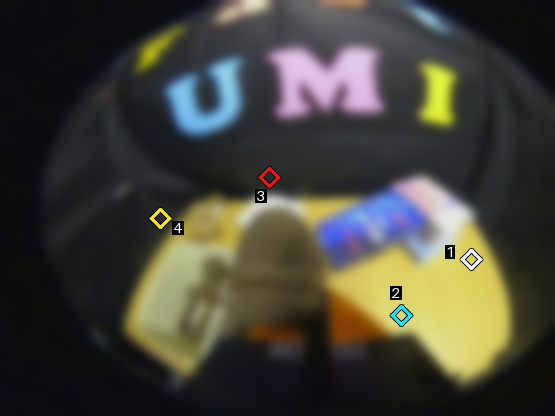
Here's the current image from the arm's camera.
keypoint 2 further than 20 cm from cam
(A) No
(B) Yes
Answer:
B
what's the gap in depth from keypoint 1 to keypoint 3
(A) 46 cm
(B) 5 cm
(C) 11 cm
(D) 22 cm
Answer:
A
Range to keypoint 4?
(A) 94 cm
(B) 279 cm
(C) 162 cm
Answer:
A
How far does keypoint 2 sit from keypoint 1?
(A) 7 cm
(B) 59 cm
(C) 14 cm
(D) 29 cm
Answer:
D
